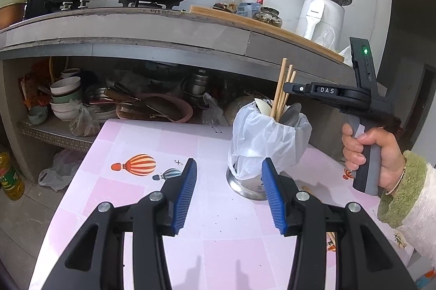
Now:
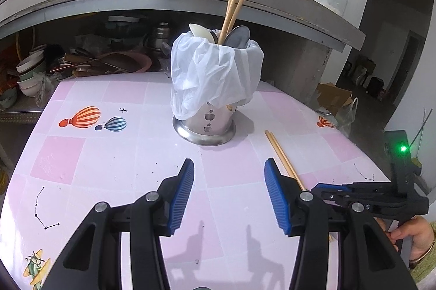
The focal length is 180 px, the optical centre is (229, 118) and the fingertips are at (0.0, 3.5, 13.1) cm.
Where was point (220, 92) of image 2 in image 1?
[281, 163]
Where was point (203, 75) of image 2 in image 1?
[270, 150]
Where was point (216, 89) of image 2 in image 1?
[278, 160]
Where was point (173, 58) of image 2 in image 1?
[238, 127]
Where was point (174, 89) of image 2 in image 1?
[234, 152]
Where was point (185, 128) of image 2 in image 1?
[238, 184]
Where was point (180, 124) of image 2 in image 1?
[233, 179]
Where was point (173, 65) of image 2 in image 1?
[238, 133]
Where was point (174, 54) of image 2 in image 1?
[239, 124]
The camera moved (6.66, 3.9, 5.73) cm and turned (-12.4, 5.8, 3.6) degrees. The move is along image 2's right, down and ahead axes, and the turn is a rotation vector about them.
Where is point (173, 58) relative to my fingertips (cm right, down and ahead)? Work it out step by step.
Same point in image 1: (238, 127)
Lens distortion: too large to triangulate
Estimated depth ≈ 24.2 cm
Right of the camera ≈ -8.2 cm
Down from the camera ≈ -8.8 cm
Offset = (right, down, depth) - fingertips = (-8.2, -8.8, 24.2) - (0.0, 3.5, 13.1) = (-8.2, -12.3, 11.1) cm
Is that point where the fingertips would close? no
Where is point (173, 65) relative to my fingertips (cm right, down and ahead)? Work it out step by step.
Same point in image 1: (238, 133)
Lens distortion: too large to triangulate
Estimated depth ≈ 24.5 cm
Right of the camera ≈ -8.3 cm
Down from the camera ≈ -7.8 cm
Offset = (right, down, depth) - fingertips = (-8.3, -7.8, 24.5) - (0.0, 3.5, 13.1) = (-8.3, -11.3, 11.4) cm
Is that point where the fingertips would close? no
